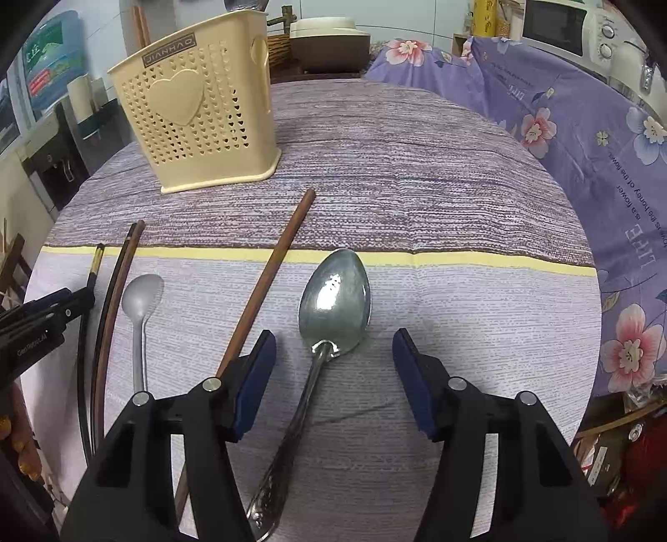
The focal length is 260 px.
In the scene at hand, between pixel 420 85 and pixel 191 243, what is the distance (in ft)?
2.36

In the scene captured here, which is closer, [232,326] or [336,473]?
[336,473]

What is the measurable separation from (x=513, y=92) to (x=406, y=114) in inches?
22.77

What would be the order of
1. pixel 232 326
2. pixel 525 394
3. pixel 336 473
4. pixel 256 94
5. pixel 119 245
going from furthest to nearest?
pixel 119 245 → pixel 256 94 → pixel 232 326 → pixel 336 473 → pixel 525 394

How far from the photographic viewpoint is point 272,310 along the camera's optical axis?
0.14 m

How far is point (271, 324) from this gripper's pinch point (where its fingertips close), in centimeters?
3.6

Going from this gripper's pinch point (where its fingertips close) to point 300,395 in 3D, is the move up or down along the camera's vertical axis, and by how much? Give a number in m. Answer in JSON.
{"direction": "down", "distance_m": 0.023}

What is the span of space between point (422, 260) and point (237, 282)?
11.6cm

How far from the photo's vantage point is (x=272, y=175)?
22.3 centimetres

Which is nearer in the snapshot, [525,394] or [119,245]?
[525,394]

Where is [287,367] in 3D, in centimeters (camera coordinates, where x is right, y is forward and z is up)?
(-2.3, 11.9, -4.9)

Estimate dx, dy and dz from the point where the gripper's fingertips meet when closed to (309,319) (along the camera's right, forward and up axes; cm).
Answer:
(-1.2, -1.0, 1.3)

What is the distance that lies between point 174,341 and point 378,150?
9.68 inches

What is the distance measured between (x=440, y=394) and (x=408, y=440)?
4.3 centimetres

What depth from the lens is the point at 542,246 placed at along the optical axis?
15.6 centimetres

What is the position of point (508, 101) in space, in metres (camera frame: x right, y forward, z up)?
(0.549, 0.534, 0.530)

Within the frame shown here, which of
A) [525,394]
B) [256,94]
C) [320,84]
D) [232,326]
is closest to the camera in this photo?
[525,394]

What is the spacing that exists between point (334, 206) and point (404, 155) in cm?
10.8

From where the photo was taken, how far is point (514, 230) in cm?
16.6

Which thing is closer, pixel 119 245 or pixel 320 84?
pixel 119 245

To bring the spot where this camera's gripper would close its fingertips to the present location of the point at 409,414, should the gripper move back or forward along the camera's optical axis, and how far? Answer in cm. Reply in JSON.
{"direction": "back", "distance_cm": 2.9}

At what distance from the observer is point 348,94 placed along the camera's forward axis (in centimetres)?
38.4

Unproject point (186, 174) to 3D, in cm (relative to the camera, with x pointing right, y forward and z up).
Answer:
(-14.5, 21.0, 9.3)

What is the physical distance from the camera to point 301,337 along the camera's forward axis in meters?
0.13

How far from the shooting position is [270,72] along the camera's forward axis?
632 millimetres

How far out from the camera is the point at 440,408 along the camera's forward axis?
2.59 inches

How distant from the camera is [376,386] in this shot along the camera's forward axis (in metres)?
0.11
